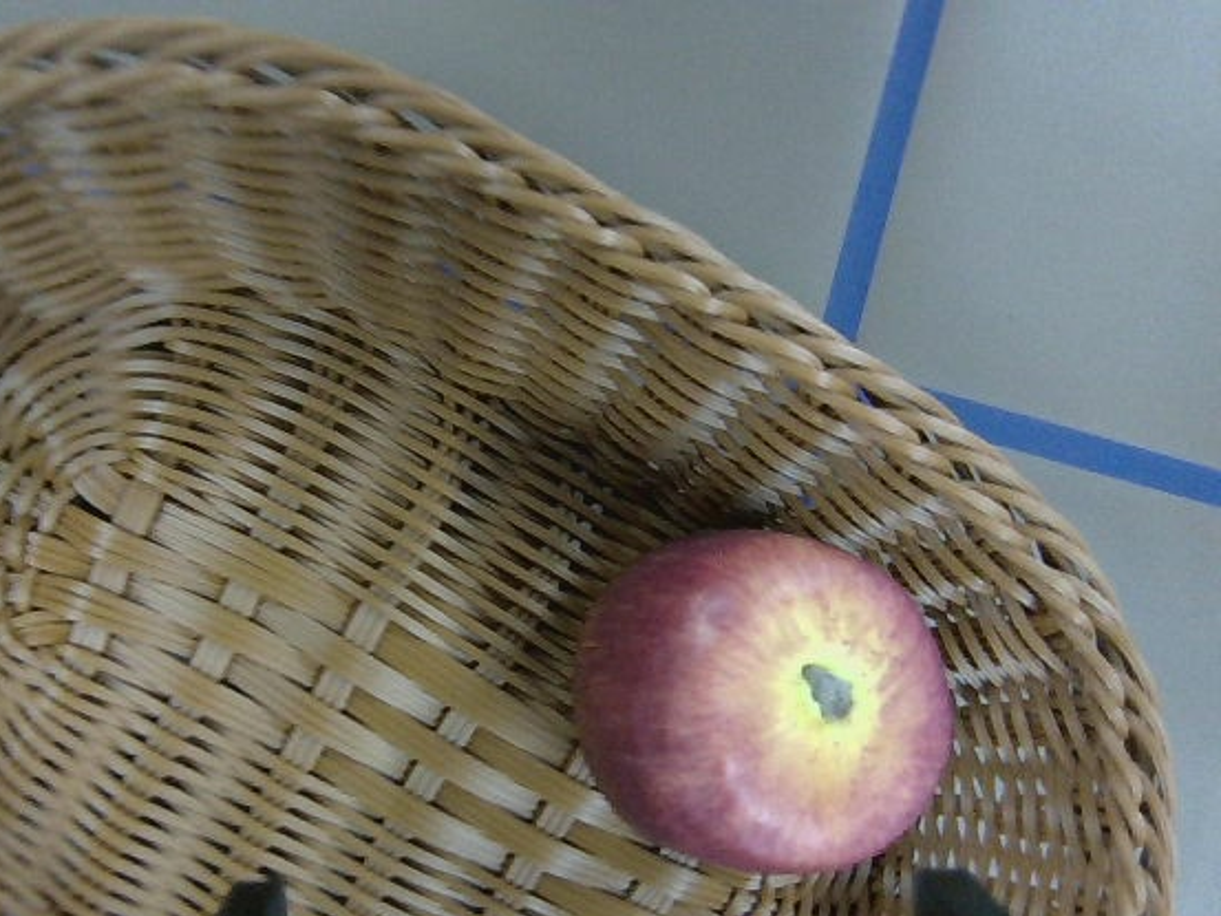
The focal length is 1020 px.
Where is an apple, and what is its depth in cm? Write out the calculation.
Location: (767, 711)
Opposite edges: (575, 701), (952, 701)
Size in pixels = 952 − 575 = 377 px
Physical size ≈ 8.0 cm
Depth = focal length × physical size ÷ size in pixels = 1020 × 8.0 ÷ 377 = 21.6 cm
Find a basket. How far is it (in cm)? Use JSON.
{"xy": [257, 398], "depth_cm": 25.1}
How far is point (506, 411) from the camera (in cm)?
26.1
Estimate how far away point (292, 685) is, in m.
0.256
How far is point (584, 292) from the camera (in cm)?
21.9
